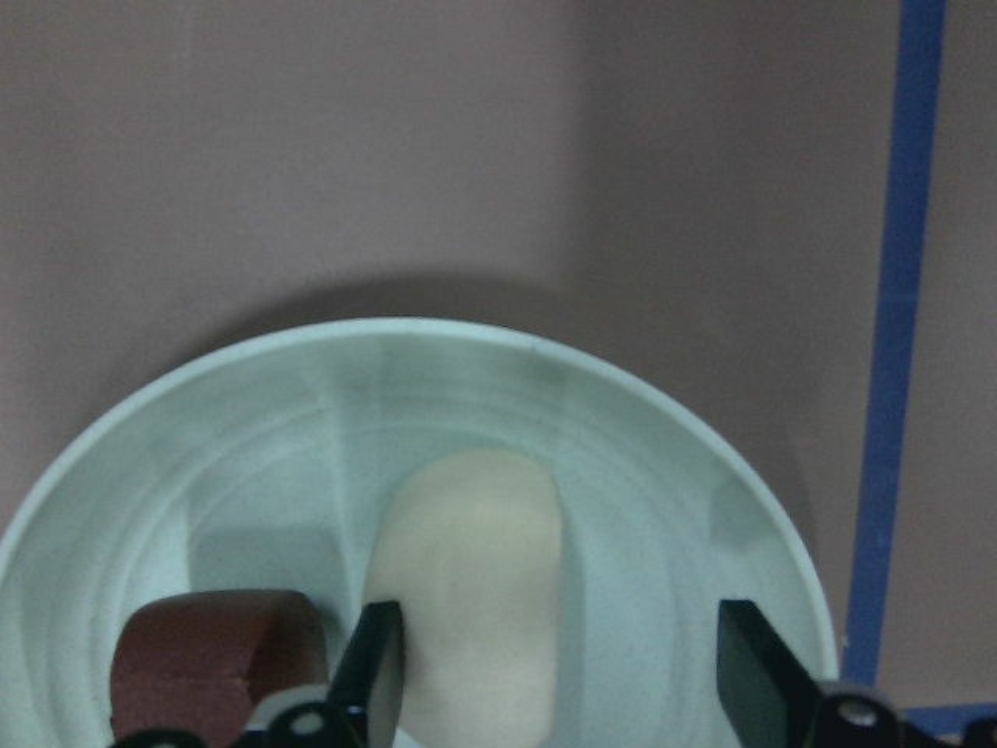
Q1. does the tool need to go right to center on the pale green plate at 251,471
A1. No.

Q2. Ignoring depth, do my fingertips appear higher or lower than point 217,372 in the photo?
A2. Lower.

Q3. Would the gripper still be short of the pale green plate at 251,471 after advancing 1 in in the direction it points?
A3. No.

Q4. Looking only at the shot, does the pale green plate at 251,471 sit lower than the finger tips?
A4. No.

